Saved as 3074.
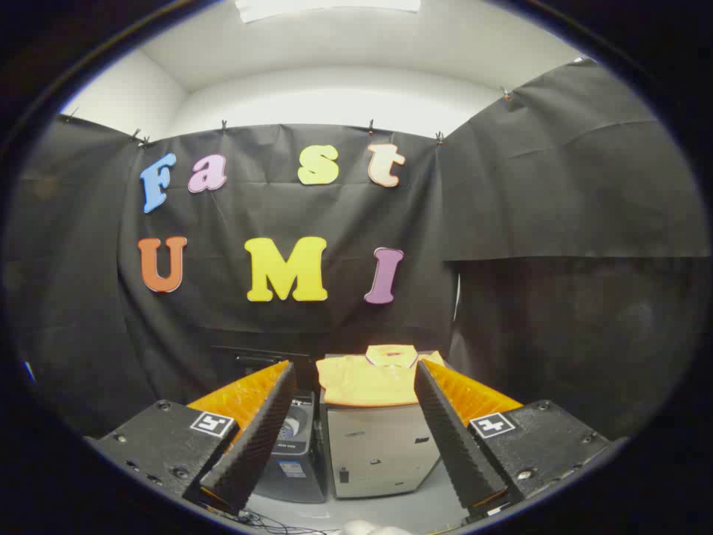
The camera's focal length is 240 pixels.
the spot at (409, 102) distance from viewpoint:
1.14 metres
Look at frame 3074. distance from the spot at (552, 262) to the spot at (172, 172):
1.70 metres
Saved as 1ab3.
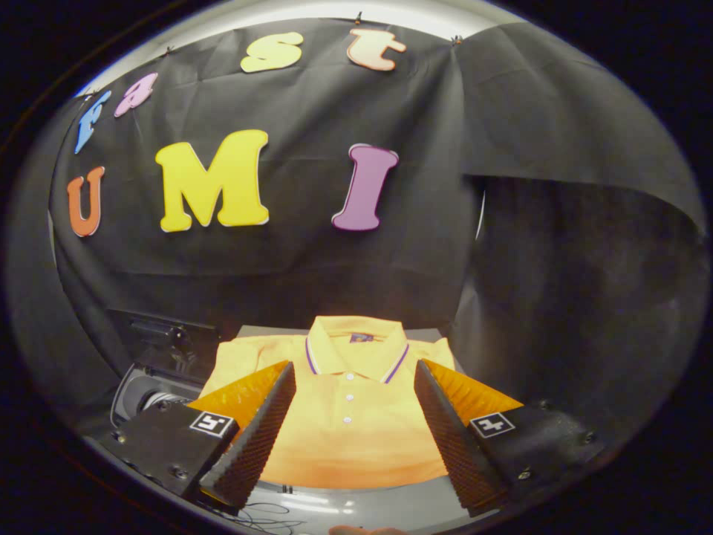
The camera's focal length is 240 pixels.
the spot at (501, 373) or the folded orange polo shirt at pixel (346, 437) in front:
the folded orange polo shirt at pixel (346, 437)
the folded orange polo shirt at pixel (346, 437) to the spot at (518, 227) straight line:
0.60 metres
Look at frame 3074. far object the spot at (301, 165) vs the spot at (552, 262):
the spot at (301, 165)
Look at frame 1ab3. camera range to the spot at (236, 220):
0.60 metres
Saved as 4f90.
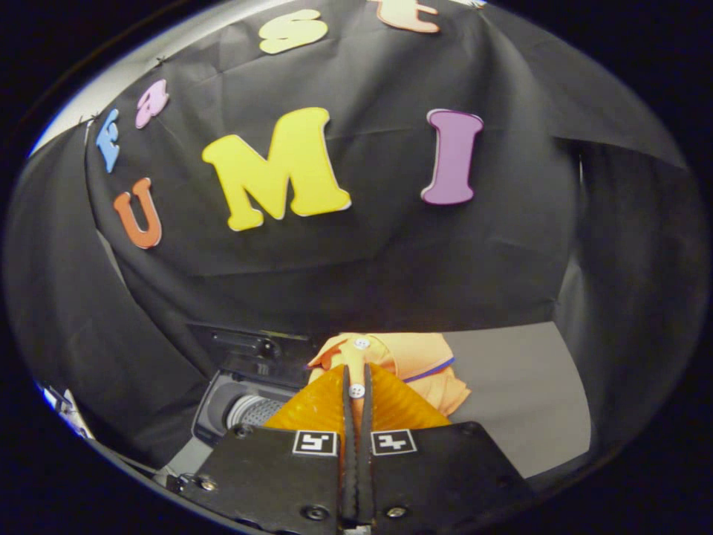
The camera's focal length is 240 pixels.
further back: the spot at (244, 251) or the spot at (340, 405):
the spot at (244, 251)
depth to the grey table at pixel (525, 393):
0.19 metres
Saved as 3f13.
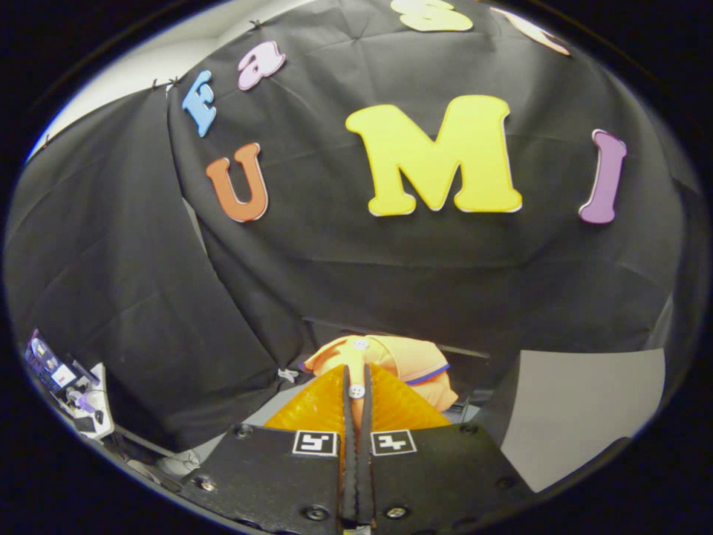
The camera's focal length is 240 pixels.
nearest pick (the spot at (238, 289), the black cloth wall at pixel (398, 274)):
the black cloth wall at pixel (398, 274)
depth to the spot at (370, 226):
0.64 metres
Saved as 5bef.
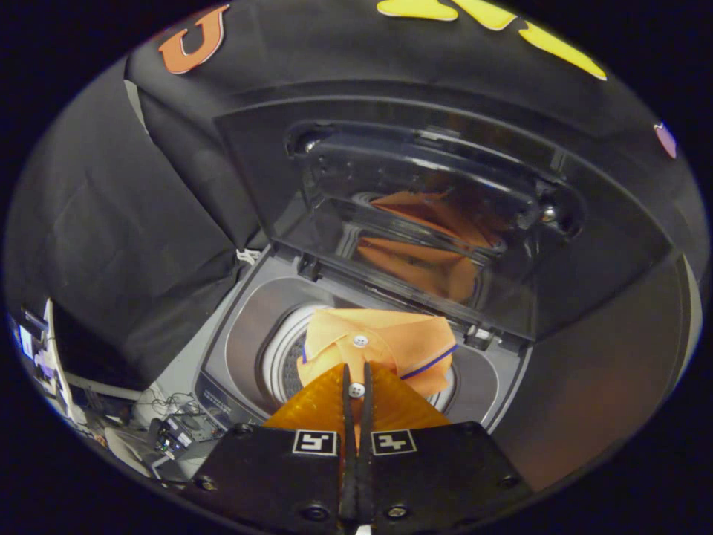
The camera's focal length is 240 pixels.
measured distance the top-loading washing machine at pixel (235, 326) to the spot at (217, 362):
0.06 metres
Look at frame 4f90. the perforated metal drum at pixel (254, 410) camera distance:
0.50 metres
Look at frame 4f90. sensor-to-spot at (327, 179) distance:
0.53 metres
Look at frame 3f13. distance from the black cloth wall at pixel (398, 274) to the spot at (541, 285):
0.43 metres
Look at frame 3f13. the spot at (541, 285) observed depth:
0.52 metres
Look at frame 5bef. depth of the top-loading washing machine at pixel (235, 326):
0.24 metres
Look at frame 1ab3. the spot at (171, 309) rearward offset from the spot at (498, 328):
0.13 metres
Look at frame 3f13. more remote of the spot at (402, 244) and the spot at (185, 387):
the spot at (185, 387)
